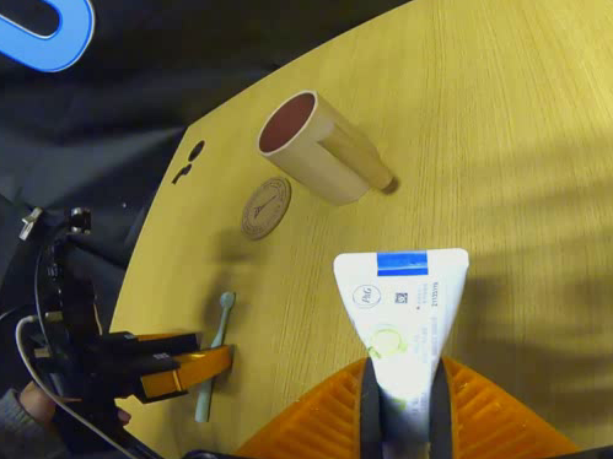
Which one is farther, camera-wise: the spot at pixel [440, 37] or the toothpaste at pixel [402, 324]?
The spot at pixel [440, 37].
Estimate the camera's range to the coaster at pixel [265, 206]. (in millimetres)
491mm.
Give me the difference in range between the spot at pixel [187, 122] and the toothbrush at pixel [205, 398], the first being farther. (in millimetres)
458mm.
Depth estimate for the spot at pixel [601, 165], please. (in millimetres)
209mm.
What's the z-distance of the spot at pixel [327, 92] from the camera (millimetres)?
516mm.
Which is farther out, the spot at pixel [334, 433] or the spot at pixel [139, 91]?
The spot at pixel [139, 91].
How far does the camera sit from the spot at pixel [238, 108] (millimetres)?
732mm.
